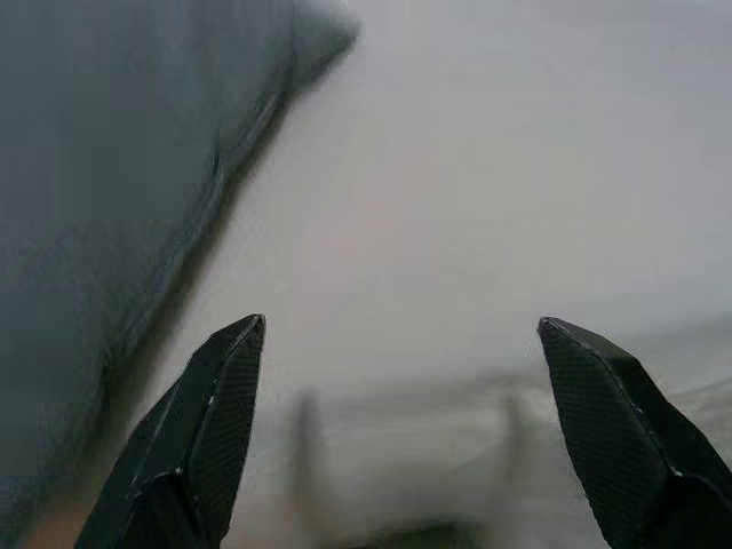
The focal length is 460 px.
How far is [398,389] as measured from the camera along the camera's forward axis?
18.9 centimetres

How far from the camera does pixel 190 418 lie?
2.89 inches

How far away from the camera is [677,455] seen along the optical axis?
67 millimetres

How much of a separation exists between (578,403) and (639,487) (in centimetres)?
2.3

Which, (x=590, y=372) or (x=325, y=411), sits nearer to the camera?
(x=590, y=372)

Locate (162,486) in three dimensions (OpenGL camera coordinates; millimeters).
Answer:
(-29, -31, -66)

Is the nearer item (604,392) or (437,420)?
(604,392)

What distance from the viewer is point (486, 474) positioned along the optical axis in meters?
0.184

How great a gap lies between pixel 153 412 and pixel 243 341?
0.022m

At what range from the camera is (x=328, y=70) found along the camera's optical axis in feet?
0.997

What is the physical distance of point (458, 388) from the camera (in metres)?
0.187

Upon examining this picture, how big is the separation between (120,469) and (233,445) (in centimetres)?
2.1

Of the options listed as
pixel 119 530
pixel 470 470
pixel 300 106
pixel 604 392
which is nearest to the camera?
pixel 119 530

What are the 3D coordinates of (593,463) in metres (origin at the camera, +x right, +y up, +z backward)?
(0.043, -0.037, -0.087)

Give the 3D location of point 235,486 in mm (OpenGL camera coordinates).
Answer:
(-24, -41, -87)

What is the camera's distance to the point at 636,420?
0.074 metres

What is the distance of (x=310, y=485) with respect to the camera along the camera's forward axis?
0.185m

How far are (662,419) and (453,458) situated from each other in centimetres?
12.4

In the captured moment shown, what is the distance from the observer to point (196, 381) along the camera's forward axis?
81 millimetres

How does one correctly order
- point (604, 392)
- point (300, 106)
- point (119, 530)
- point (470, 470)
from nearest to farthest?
point (119, 530), point (604, 392), point (470, 470), point (300, 106)

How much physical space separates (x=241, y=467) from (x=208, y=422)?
0.074 feet

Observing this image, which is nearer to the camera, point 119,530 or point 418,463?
point 119,530
